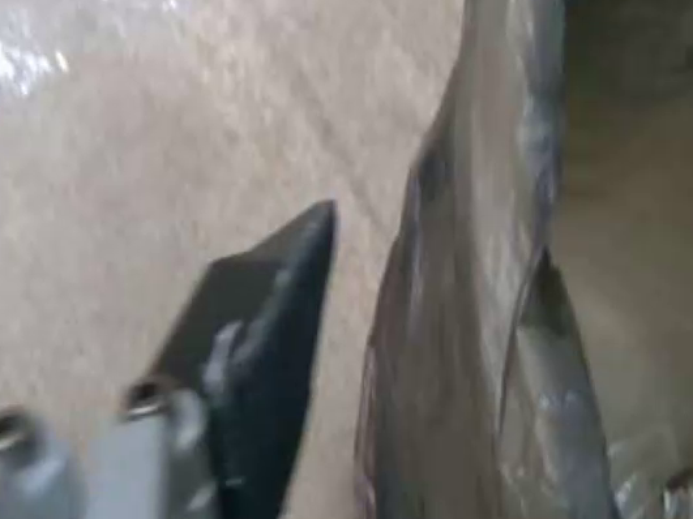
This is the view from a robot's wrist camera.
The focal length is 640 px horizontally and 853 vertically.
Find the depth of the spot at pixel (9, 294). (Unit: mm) I'd estimate 345 mm.
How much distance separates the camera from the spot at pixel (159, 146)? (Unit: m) Approximately 0.377 m.
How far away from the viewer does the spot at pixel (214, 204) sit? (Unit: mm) Estimated at 373 mm.
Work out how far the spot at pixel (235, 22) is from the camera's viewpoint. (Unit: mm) Approximately 404 mm.
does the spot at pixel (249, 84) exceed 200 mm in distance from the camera Yep.
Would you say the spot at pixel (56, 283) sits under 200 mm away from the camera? Nope.
